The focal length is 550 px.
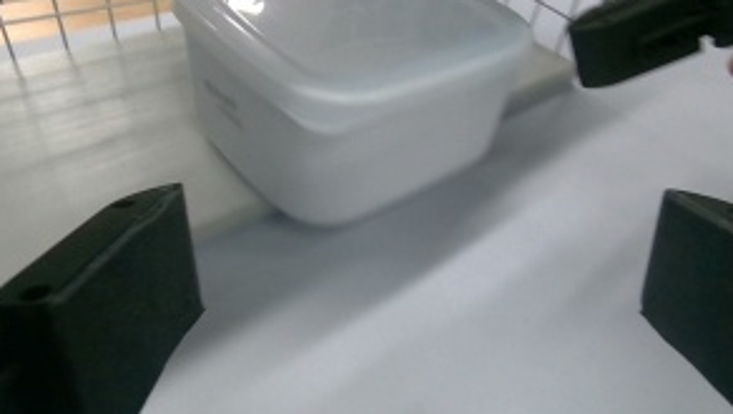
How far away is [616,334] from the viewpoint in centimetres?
21.5

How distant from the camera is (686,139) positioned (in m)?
0.336

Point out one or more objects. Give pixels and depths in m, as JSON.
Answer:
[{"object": "tub", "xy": [355, 66], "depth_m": 0.189}]

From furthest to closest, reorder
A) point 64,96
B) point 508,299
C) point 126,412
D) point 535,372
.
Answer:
point 64,96 → point 508,299 → point 535,372 → point 126,412

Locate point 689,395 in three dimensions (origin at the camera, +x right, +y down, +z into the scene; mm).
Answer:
(122, 71, 198)

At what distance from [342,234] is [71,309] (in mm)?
173

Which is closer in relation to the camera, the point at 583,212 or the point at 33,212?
the point at 33,212

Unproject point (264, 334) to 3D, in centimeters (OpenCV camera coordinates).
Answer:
(-3.7, 4.6, 19.6)

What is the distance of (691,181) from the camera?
0.302 metres

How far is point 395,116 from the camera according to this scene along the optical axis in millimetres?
192

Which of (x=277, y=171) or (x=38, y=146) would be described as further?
(x=38, y=146)

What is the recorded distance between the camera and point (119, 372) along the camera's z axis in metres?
0.076

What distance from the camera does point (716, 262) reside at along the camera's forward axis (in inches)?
3.21

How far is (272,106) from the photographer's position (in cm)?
18.4

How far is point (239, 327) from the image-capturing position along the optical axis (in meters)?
0.198

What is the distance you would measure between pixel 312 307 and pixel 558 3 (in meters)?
0.402

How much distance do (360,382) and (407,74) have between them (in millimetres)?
107

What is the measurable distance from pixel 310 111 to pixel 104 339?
0.115 meters
